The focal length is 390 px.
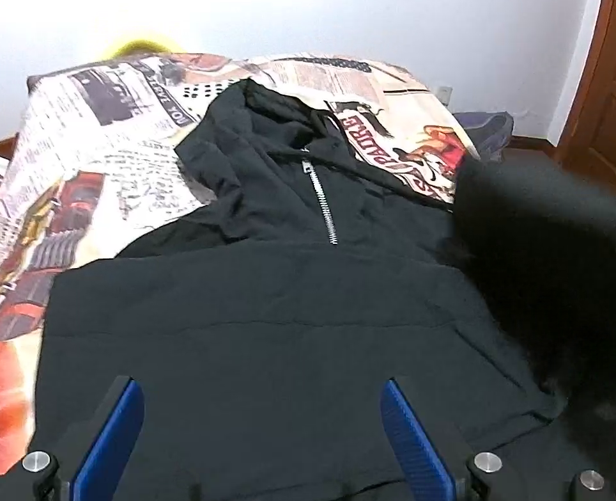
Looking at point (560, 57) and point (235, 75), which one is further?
point (560, 57)

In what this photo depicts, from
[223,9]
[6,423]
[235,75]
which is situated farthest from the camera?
[223,9]

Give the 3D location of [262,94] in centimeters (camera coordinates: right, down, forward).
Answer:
(-6.0, -22.6, 53.3)

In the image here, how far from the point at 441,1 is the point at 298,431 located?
1613mm

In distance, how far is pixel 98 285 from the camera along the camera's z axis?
0.958ft

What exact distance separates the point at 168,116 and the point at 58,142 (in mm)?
168

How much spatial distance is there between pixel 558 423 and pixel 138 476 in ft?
0.971

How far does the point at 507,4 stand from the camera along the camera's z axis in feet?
4.282

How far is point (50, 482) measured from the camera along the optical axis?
57 millimetres

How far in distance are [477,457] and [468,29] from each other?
175.6 centimetres

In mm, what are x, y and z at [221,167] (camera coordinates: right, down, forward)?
(-82, -80, 365)

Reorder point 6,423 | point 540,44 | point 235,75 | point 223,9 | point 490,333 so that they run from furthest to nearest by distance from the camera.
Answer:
point 540,44 > point 223,9 > point 235,75 > point 490,333 > point 6,423

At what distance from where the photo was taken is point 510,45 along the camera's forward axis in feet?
4.790

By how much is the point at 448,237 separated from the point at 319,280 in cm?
14.9

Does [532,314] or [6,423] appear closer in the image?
[6,423]

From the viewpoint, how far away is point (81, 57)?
1057 mm

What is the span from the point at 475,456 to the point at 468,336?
236mm

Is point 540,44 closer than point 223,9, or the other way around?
point 223,9

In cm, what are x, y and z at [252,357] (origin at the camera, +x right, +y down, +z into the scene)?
(-3.6, 7.2, 25.4)

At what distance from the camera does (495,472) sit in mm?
68

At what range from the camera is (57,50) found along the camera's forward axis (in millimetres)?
1001

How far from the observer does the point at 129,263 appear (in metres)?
0.308

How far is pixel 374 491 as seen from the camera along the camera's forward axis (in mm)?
197
